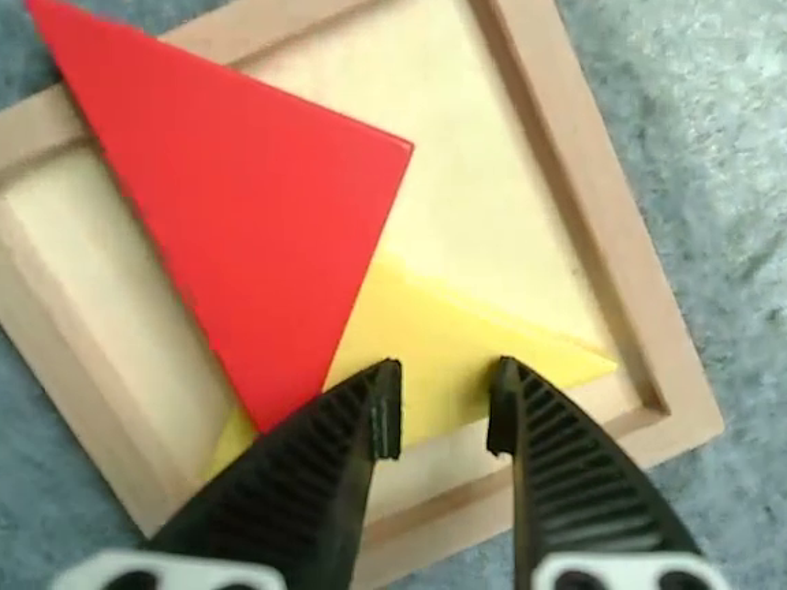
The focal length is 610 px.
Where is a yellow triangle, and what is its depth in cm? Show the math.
Pixel: (447, 338)
Edges: (440, 435), (496, 309)
Size in the image = sqrt((496 - 440)**2 + (435 - 309)**2) = 138 px
Real size ~ 2.9 cm
Distance from the camera = focal length * real size / size in the image = 610 * 2.9 / 138 = 12.8 cm
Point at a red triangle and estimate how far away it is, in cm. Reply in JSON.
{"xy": [261, 193], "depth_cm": 10.8}
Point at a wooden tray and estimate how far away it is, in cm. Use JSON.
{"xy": [432, 37], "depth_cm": 11.8}
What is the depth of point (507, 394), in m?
0.11
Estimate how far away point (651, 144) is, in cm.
12.8
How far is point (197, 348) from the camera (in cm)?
12.9
